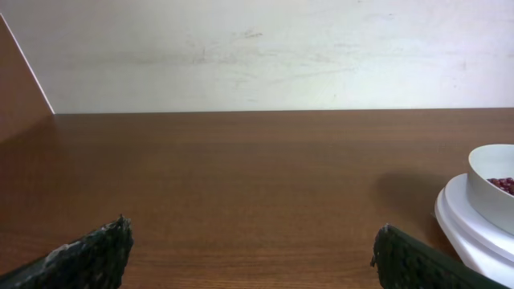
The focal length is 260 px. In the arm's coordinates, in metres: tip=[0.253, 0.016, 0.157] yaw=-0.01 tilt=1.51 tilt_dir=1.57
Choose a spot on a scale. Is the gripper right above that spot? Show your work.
Scale: pixel (483, 243)
Spot straight below the gripper: below the image
Error right in the image ≈ 0.210 m
Error up in the image ≈ 0.104 m
Image right, in the arm's axes = (cos(yaw), sin(yaw)) = (cos(-0.01), sin(-0.01)) = (1.000, -0.010)
Image up, in the arm's axes = (-sin(yaw), cos(yaw)) = (0.010, 1.000)
Move = error right * image right + error up * image up = 0.210 * (1.000, -0.010) + 0.104 * (0.010, 1.000) = (0.211, 0.102) m
New position = tip + move = (0.253, 0.016) + (0.211, 0.102) = (0.464, 0.118) m
Distance to move = sqrt(0.211^2 + 0.102^2) = 0.234 m
Lined up (within 0.02 m)? 0.234 >= 0.02, so no
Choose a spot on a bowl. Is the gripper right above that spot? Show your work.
Bowl: pixel (491, 157)
Spot straight below the gripper: below the image
Error right in the image ≈ 0.266 m
Error up in the image ≈ 0.188 m
Image right, in the arm's axes = (cos(yaw), sin(yaw)) = (cos(-0.01), sin(-0.01)) = (1.000, -0.010)
Image up, in the arm's axes = (-sin(yaw), cos(yaw)) = (0.010, 1.000)
Move = error right * image right + error up * image up = 0.266 * (1.000, -0.010) + 0.188 * (0.010, 1.000) = (0.268, 0.185) m
New position = tip + move = (0.253, 0.016) + (0.268, 0.185) = (0.521, 0.201) m
Distance to move = sqrt(0.268^2 + 0.185^2) = 0.326 m
Lined up (within 0.02 m)? 0.326 >= 0.02, so no
